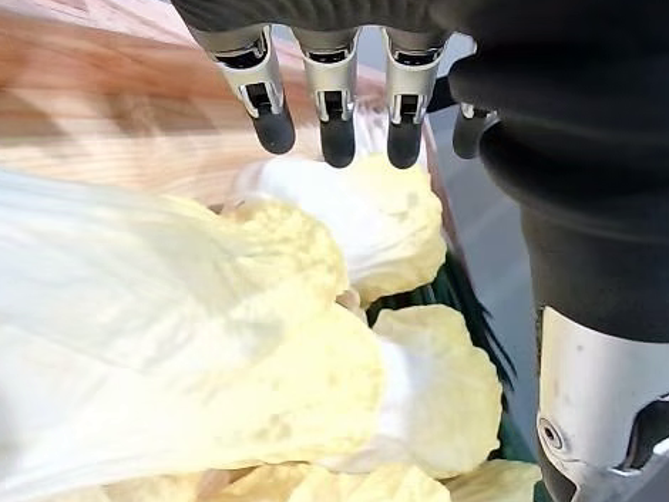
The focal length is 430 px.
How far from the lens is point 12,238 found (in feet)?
0.326

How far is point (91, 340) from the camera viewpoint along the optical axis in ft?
0.324

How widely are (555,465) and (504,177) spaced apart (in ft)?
0.208

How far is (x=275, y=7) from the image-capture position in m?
0.097

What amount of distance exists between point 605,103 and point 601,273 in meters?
0.024

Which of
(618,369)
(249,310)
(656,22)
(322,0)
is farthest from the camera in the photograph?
(249,310)

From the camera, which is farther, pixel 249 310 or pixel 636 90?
pixel 249 310

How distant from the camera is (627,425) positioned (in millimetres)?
67

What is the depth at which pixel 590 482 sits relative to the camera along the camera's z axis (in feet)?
0.259

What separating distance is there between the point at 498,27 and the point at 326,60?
111 mm

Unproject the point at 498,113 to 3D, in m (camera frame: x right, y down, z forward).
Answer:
(0.023, -0.020, 0.060)

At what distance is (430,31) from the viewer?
0.376ft

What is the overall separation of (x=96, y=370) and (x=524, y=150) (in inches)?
3.69

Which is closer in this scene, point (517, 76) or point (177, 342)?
point (517, 76)

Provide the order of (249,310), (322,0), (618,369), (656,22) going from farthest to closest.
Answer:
(249,310), (322,0), (618,369), (656,22)

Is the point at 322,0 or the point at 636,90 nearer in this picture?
the point at 636,90

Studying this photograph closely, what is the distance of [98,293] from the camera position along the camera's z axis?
107 millimetres

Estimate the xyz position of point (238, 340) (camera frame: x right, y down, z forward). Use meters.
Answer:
(-0.028, 0.026, 0.129)

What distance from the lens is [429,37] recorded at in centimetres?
13.5

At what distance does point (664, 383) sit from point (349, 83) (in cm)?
14.8

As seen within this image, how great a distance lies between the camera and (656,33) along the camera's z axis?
0.039 meters

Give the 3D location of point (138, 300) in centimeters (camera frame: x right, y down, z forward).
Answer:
(-4.8, 1.3, 11.2)

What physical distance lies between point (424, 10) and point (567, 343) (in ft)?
0.252
